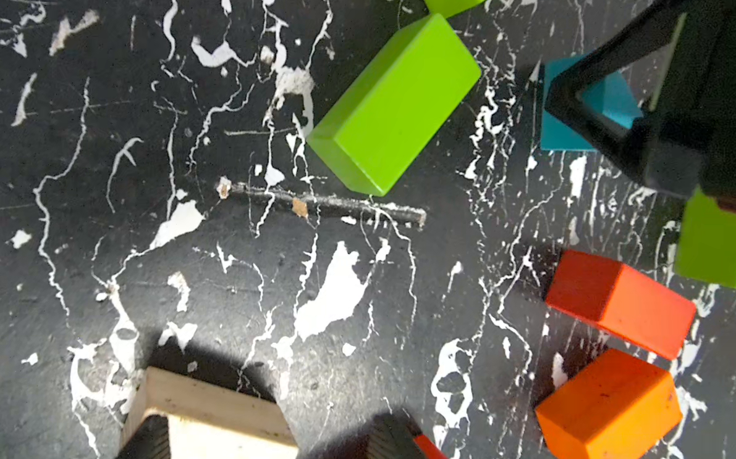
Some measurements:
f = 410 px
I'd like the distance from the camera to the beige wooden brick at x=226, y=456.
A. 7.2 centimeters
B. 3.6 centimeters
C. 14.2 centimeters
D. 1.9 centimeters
C. 14.2 centimeters
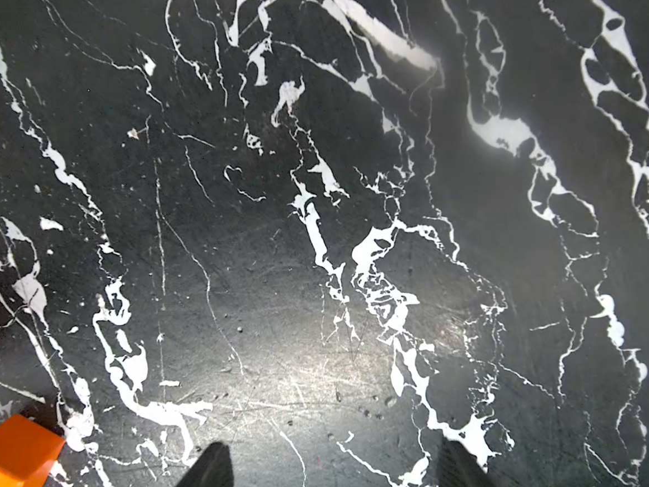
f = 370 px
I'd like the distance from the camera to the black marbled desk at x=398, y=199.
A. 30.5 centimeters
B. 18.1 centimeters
B. 18.1 centimeters
